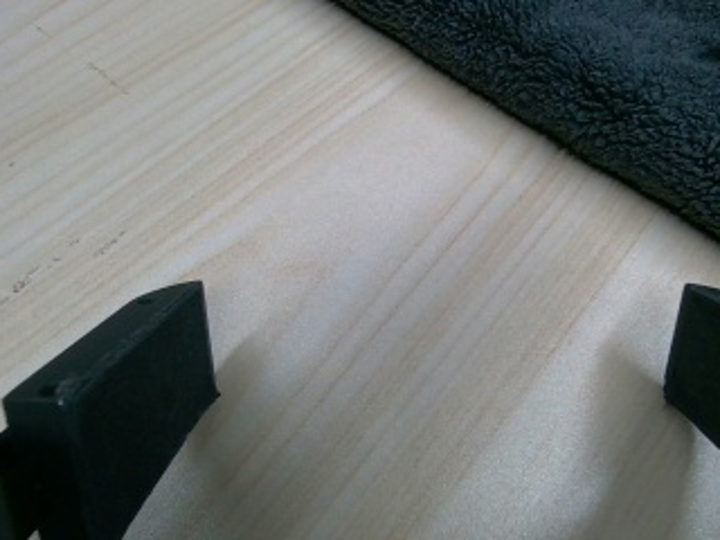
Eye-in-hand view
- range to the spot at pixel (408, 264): 11 cm
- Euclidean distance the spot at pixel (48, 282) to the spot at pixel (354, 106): 9 cm
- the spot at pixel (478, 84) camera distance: 13 cm
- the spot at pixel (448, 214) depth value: 12 cm
